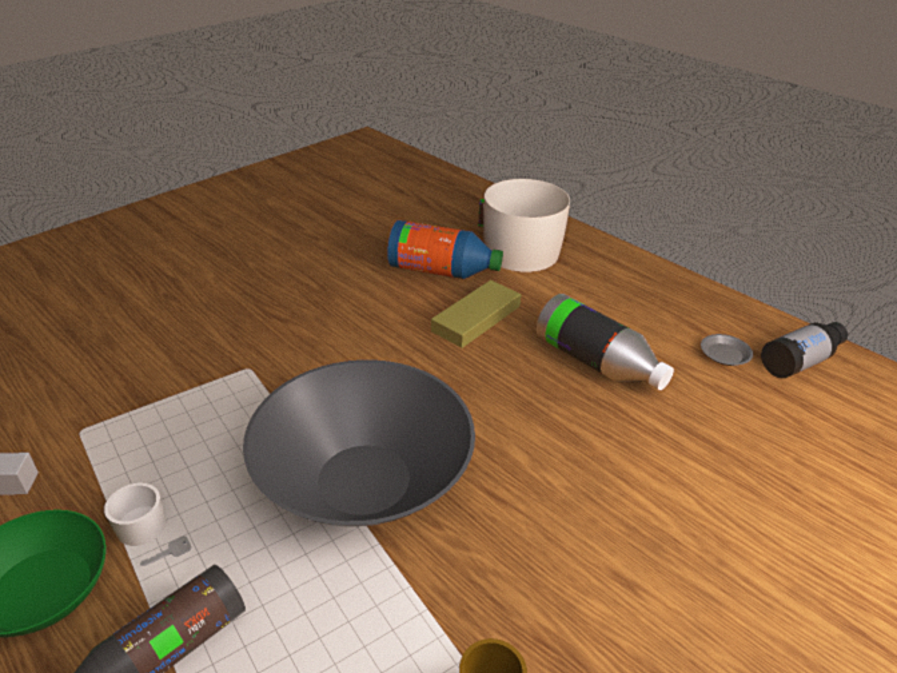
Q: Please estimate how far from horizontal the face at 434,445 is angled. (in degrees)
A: 46°
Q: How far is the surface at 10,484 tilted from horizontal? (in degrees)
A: 90°
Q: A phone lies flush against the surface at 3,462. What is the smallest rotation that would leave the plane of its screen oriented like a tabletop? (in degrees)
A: 0°
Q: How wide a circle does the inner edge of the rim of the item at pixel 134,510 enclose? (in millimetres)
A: 43 mm
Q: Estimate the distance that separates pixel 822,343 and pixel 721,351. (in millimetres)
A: 116 mm
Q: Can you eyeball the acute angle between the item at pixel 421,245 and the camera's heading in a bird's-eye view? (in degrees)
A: 75°
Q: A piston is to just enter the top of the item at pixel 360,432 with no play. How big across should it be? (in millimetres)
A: 215 mm
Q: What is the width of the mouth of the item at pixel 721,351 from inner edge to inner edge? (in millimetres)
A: 58 mm
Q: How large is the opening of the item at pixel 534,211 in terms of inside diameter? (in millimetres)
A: 123 mm
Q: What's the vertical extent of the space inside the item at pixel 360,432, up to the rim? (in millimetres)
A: 67 mm
